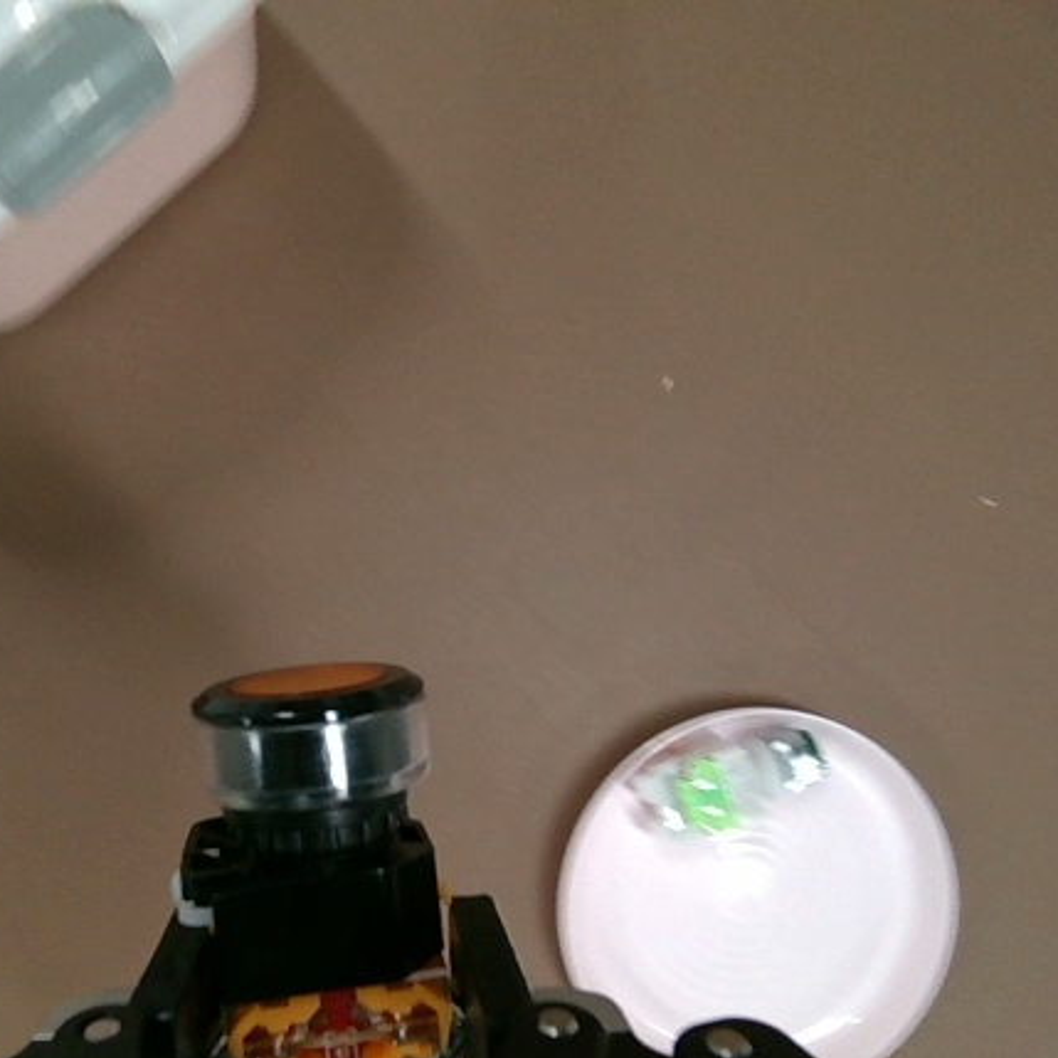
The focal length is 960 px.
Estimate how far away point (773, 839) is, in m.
0.45
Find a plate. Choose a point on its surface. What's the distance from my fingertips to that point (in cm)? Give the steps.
Where the fingertips would meet: pixel (339, 943), depth ~ 16.4 cm
Plate: pixel (800, 918), depth ~ 45.5 cm
Ahead = object depth - fingertip depth = 45.5 - 16.4 = 29.1 cm
Right of the fingertips ~ 20.2 cm
Down from the fingertips ~ 9.5 cm
Total distance = sqrt(ahead**2 + right**2 + down**2) = sqrt(29.1**2 + 20.2**2 + 9.5**2) = 36.7 cm
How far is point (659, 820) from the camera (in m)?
0.44
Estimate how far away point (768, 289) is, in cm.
45.0
